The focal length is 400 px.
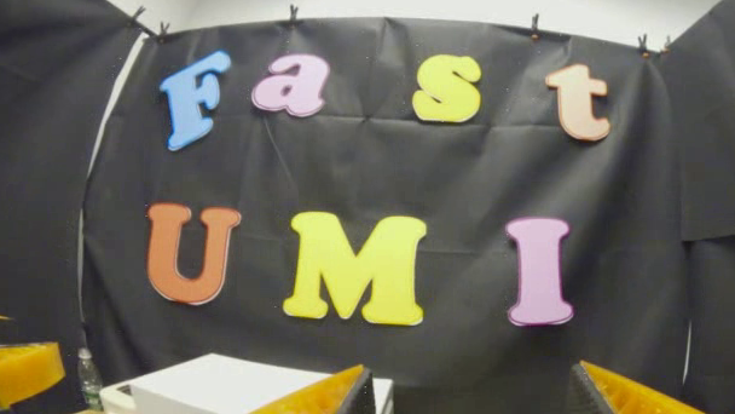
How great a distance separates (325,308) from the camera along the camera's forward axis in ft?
3.110

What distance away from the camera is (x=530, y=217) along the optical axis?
0.922 m

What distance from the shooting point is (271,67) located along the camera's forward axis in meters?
1.131

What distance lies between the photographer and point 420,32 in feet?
3.754

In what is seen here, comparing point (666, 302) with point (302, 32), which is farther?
point (302, 32)

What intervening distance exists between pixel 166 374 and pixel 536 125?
113.8 cm

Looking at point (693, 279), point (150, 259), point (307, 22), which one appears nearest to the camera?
point (693, 279)

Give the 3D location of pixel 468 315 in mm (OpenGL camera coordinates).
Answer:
(237, -300, -883)

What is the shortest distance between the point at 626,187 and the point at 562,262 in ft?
1.036

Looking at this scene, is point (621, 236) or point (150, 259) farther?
point (150, 259)

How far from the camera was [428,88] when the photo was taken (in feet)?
3.512

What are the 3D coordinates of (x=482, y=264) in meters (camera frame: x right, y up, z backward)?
(0.281, -0.162, -0.914)

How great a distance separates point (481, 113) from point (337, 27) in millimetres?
588

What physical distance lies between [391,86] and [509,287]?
2.360 ft

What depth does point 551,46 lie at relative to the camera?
105.7cm

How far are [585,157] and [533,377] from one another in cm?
68.6

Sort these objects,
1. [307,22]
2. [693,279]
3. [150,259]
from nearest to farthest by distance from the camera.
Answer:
[693,279] → [150,259] → [307,22]

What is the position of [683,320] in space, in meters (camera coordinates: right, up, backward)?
(0.819, -0.349, -0.731)

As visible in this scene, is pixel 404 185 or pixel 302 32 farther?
pixel 302 32

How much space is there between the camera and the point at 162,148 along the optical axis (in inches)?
44.10

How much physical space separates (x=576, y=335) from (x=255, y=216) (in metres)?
0.914

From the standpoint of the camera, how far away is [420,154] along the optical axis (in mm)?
1020

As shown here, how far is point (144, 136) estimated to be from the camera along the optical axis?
113.7 cm
